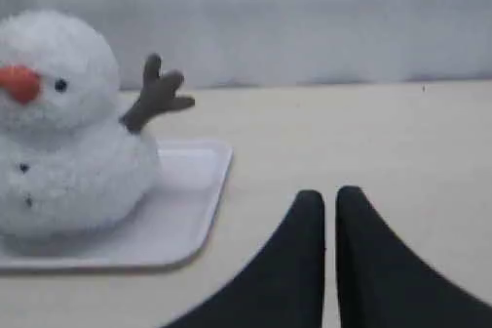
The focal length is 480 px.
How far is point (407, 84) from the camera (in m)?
0.731
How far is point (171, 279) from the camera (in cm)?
39.5
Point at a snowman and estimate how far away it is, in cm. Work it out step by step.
Pixel: (61, 132)
Opposite edges: (97, 32), (97, 227)
Span in the image = 227 - 32 = 195 px
True span ≈ 16.9 cm
Distance = focal length * true span / span in the image = 480 * 16.9 / 195 = 41.6 cm
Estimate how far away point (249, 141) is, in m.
0.584
